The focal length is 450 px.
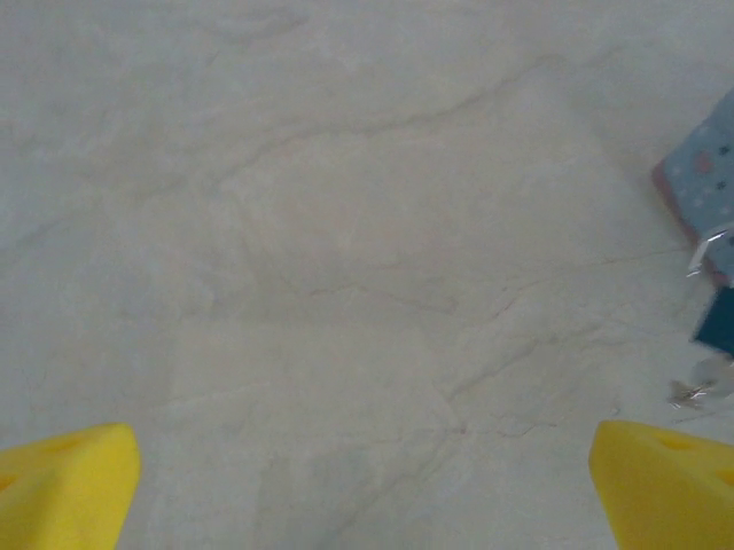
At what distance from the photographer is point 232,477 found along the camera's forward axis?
9.02 inches

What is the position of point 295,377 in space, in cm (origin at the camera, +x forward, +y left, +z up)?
(25.0, 3.6, -5.6)

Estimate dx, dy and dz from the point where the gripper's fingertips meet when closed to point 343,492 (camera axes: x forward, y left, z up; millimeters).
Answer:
(136, 9, -75)

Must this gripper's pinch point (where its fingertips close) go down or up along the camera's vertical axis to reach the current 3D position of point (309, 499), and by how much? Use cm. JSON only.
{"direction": "down", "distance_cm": 7.8}

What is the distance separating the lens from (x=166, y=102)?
0.323 meters

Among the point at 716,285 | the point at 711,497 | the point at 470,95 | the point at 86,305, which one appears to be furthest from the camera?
the point at 470,95

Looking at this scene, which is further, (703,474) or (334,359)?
(334,359)

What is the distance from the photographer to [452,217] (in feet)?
0.968

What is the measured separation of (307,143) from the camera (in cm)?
31.3

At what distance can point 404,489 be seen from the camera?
0.755 feet

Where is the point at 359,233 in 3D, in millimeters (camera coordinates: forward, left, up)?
(288, 1, 28)

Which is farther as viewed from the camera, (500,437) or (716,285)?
(716,285)

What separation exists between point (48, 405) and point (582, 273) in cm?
31.8

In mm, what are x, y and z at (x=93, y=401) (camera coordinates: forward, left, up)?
(241, 144, -68)

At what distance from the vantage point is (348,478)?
231 millimetres

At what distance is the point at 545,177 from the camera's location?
0.311m

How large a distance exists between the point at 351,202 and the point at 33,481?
246 millimetres

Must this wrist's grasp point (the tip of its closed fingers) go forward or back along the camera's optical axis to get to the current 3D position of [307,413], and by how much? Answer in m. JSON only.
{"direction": "forward", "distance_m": 0.150}

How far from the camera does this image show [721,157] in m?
0.259

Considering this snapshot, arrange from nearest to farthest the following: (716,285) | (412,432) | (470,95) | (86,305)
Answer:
(412,432) → (86,305) → (716,285) → (470,95)

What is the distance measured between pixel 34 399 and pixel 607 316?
0.330 metres

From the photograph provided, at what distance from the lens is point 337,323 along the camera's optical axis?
264 mm

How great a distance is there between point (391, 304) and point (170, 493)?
0.505 ft

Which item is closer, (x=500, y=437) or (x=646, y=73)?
(x=500, y=437)

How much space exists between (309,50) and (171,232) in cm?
18.0

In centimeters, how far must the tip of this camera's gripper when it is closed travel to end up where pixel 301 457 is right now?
15.7

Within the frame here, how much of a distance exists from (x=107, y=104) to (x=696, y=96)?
444 mm
